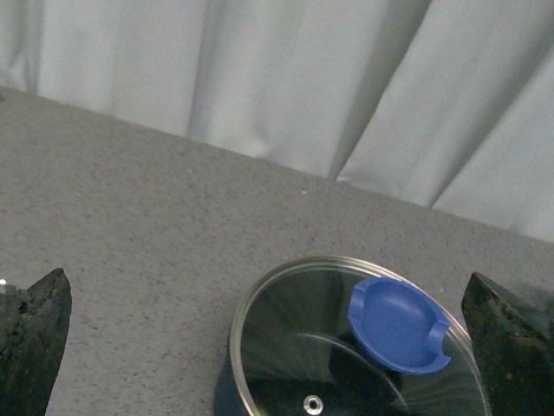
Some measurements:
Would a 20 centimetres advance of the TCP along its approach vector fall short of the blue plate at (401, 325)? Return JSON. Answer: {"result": false}
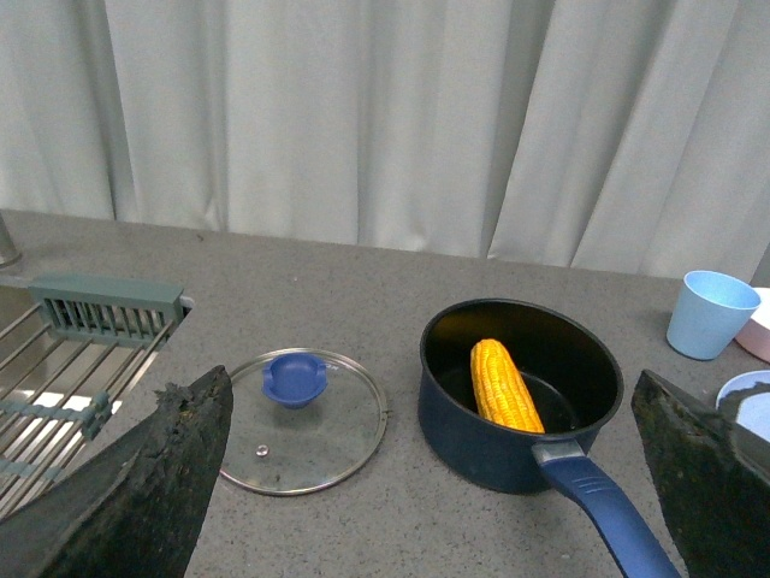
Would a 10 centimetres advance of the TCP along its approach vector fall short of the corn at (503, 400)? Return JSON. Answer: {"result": true}
